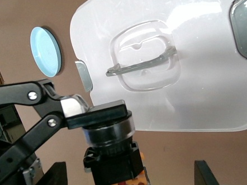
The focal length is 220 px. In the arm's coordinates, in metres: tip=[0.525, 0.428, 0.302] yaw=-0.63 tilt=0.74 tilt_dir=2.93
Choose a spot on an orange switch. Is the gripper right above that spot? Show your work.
Orange switch: pixel (119, 174)
Spot straight below the gripper: (211, 98)
Gap right in the image ~ -0.010 m
Gap up in the image ~ -0.013 m
Image right, in the arm's axes = (cos(yaw), sin(yaw)) = (cos(-0.63), sin(-0.63)) = (0.808, -0.589)
Image up, in the arm's axes = (-sin(yaw), cos(yaw)) = (0.589, 0.808)
Move = gap right * image right + gap up * image up = -0.010 * (0.808, -0.589) + (-0.013) * (0.589, 0.808) = (-0.016, -0.005) m
Goal = tip + move = (0.525, 0.428) + (-0.016, -0.005) = (0.509, 0.423) m
Length of the move = sqrt((-0.016)**2 + (-0.005)**2) = 0.017 m
Lined up (within 0.02 m)? 0.017 < 0.02, so yes
